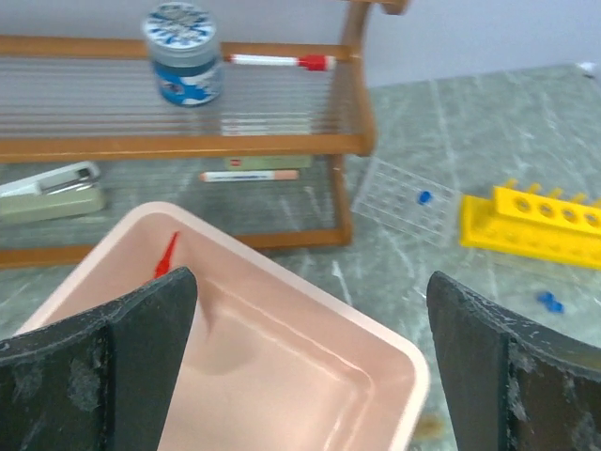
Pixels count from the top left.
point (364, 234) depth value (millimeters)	537
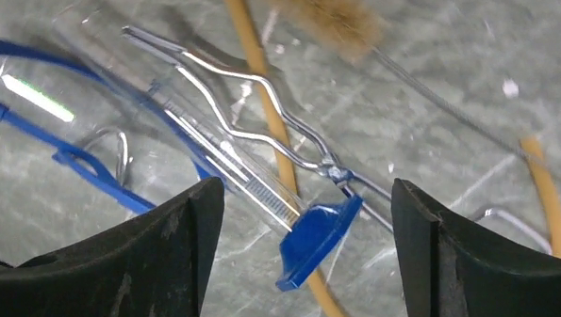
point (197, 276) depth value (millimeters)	125
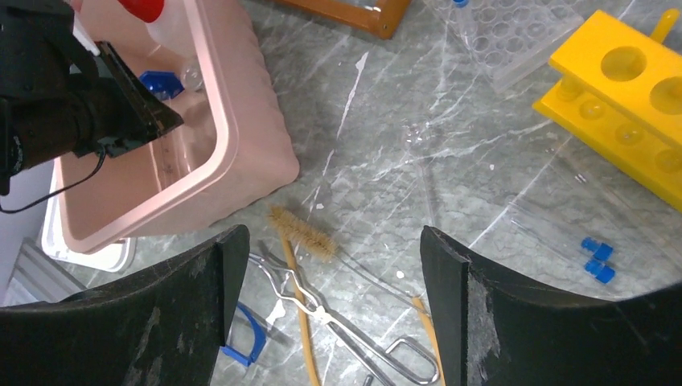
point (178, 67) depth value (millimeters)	497
